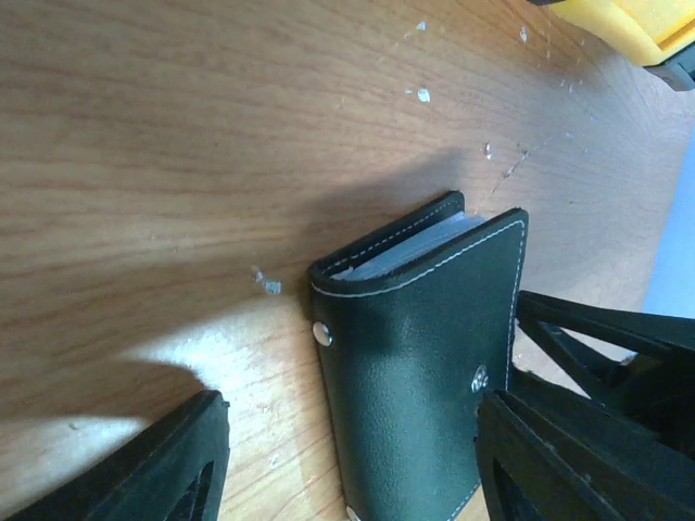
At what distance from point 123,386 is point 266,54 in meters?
0.071

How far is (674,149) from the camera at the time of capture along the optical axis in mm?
478

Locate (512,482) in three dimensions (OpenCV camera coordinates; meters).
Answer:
(0.032, 0.043, 0.081)

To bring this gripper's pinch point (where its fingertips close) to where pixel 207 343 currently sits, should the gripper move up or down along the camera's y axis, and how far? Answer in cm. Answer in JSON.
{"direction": "up", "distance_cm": 1.7}

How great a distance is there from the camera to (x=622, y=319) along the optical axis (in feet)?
0.558

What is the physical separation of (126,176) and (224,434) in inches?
2.44

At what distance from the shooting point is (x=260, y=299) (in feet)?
0.325

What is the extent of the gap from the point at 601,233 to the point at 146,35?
13.46 inches

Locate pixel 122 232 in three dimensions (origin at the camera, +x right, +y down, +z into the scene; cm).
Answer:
(-3.9, -0.5, 7.4)

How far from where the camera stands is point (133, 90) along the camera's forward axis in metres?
0.070

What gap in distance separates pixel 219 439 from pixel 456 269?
7.1 centimetres

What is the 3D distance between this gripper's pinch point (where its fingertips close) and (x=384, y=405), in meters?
0.020

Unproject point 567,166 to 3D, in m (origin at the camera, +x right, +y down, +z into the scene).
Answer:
(0.123, -0.052, 0.231)

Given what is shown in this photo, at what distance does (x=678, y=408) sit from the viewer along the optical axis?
171 millimetres

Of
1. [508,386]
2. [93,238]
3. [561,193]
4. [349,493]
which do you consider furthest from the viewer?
[561,193]

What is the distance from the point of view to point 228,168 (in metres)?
0.085

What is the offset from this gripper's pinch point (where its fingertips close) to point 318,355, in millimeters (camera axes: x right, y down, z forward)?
(-8, -9, 24)

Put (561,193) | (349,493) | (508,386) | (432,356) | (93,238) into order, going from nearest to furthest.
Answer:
(93,238) → (432,356) → (349,493) → (508,386) → (561,193)

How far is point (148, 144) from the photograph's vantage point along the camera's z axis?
73 millimetres

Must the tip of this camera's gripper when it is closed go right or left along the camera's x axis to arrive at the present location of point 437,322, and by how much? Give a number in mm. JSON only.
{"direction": "right", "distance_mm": 23}

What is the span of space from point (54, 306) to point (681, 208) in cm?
73.3

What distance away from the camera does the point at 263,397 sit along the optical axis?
0.352 feet

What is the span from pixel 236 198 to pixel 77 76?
0.111ft

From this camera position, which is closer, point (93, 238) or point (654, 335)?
point (93, 238)

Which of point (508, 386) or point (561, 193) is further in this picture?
point (561, 193)

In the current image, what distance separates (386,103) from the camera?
0.376 ft

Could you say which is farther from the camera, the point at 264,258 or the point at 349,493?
the point at 349,493
